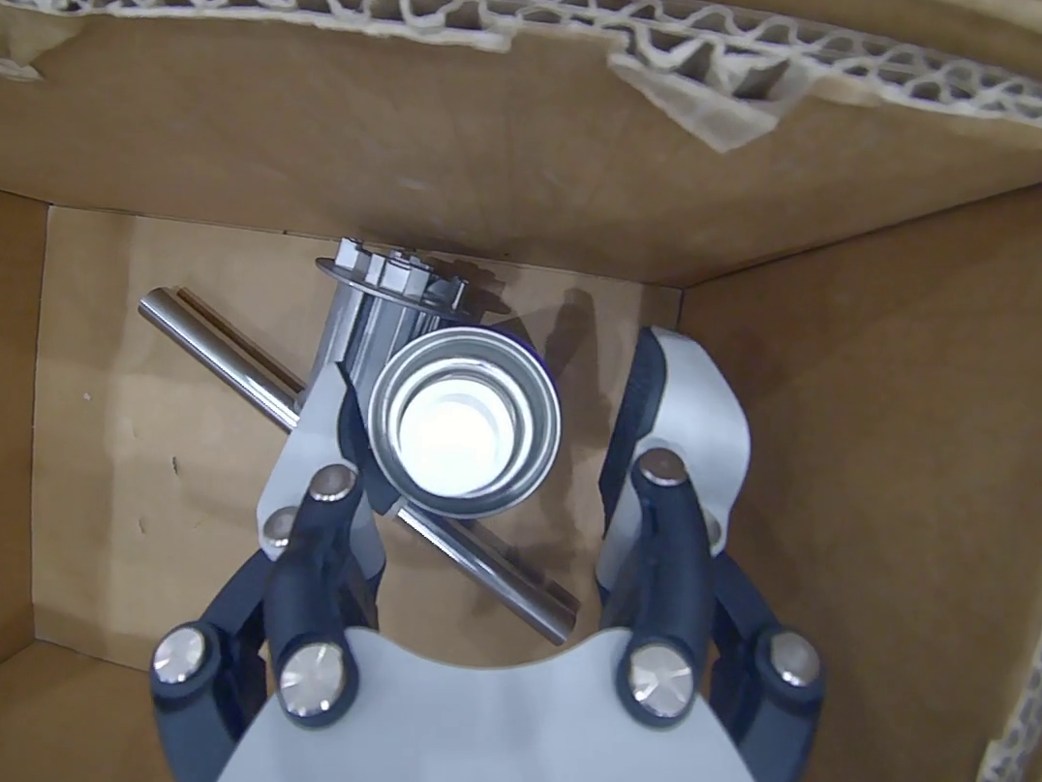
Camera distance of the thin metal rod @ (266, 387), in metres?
Roughly 0.193 metres.
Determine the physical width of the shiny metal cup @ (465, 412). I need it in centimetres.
Roughly 4.2 centimetres.
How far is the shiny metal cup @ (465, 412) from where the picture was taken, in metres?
Roughly 0.097 metres.
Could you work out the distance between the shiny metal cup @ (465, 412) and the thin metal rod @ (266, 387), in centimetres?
Roughly 13.1 centimetres.
